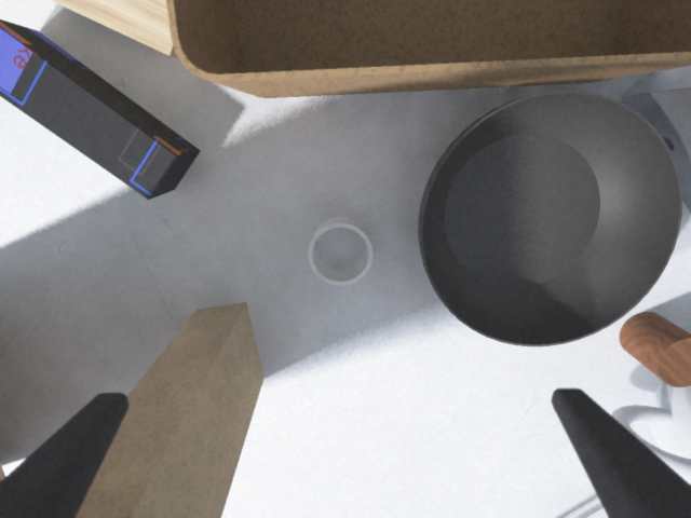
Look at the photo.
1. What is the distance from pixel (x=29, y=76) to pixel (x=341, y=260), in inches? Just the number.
7
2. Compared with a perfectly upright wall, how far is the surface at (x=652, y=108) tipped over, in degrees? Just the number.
0
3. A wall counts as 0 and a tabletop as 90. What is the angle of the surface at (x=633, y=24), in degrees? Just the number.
0
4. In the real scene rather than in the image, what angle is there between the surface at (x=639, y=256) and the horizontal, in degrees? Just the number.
72
